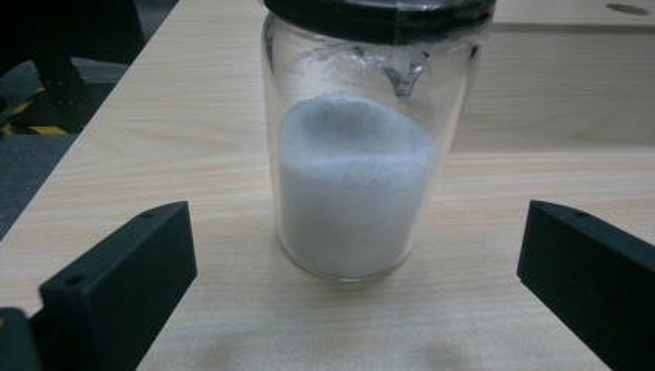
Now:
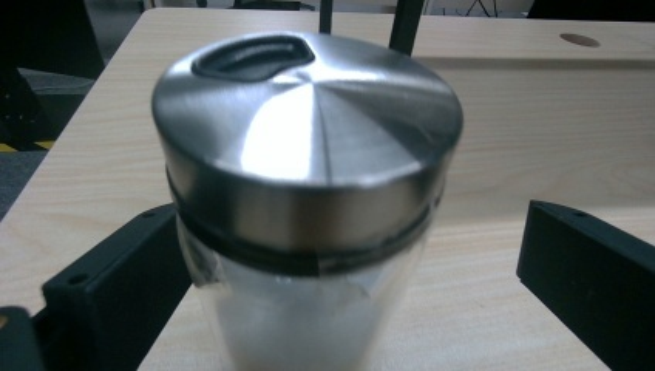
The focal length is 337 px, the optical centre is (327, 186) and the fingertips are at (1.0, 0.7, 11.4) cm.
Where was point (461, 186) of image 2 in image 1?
[498, 123]
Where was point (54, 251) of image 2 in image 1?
[127, 153]
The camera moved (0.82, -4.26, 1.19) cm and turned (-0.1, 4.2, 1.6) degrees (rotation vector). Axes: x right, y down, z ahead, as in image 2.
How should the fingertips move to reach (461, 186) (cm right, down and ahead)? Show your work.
In image 1: (498, 123)
Lens distortion: small
Without the rotation = (498, 123) rotated by (0.1, -4.2, -1.6) degrees = (466, 120)
Parallax in y = 120 - 186 = -66 px
Pixels from centre = 120 - 186 = -66 px
Depth = (focal length * move down - pixels from centre * move ahead) / parallax = (337 * (-4.26) - (-66) * 1.19) / (-66) = (-1435.62 - (-78.54)) / (-66) = -1357.08 / (-66) = 20.6 cm
Right of the camera = (x - centre x) * depth / focal length = (461 - 327) * 20.6 / 337 = 8.2 cm
Down from the camera = (y - centre y) * depth / focal length = (186 - 186) * 20.6 / 337 = 0.0 cm
Offset = (right, down, depth) - fingertips = (8.2, 0.0, 20.6) - (1.0, 0.7, 11.4) = (7.2, -0.7, 9.2) cm
If I closed now, would that point be between the fingertips? no
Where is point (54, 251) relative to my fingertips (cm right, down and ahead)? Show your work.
In image 1: (127, 153)
Lens distortion: small
Without the rotation = (127, 153) rotated by (0.1, -4.2, -1.6) degrees = (91, 157)
Parallax in y = 157 - 251 = -94 px
Pixels from centre = 157 - 186 = -29 px
Depth = (focal length * move down - pixels from centre * move ahead) / parallax = (337 * (-4.26) - (-29) * 1.19) / (-94) = (-1435.62 - (-34.51)) / (-94) = -1401.11 / (-94) = 14.9 cm
Right of the camera = (x - centre x) * depth / focal length = (54 - 327) * 14.9 / 337 = -12.1 cm
Down from the camera = (y - centre y) * depth / focal length = (251 - 186) * 14.9 / 337 = 2.9 cm
Offset = (right, down, depth) - fingertips = (-12.1, 2.9, 14.9) - (1.0, 0.7, 11.4) = (-13.1, 2.2, 3.5) cm
If I closed now, would that point be between the fingertips? no
